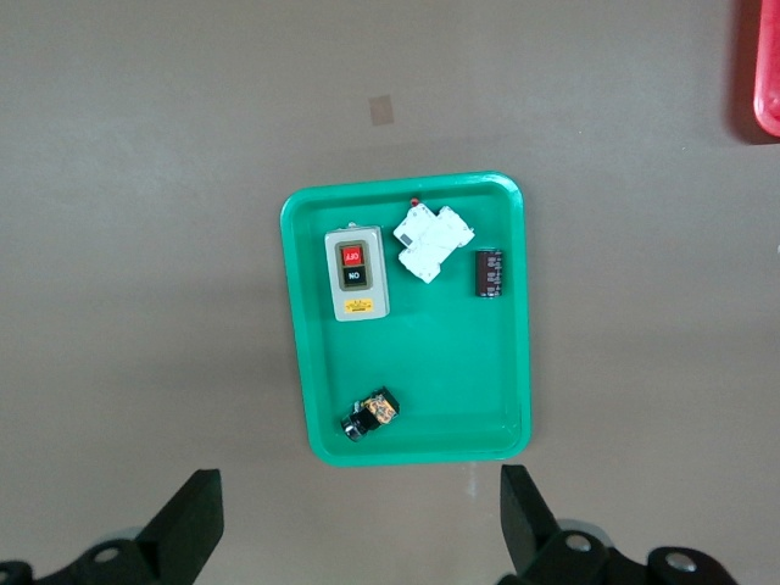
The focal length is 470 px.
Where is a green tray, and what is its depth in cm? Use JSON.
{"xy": [447, 350], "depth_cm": 56.3}
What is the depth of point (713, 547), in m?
0.60
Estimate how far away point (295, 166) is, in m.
0.53
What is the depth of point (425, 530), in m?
0.62
